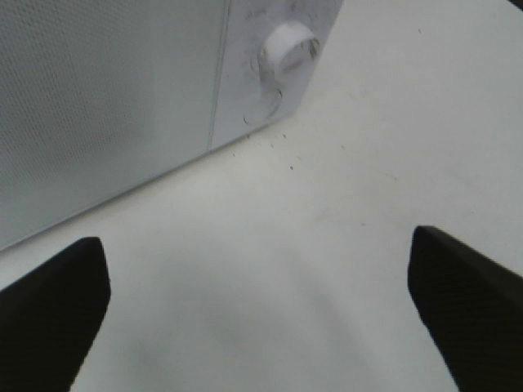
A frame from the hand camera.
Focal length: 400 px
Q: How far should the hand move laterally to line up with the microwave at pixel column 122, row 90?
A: Left by 70 mm.
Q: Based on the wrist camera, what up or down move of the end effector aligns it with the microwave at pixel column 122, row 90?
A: Up by 40 mm.
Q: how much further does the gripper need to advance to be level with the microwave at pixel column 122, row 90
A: Approximately 115 mm.
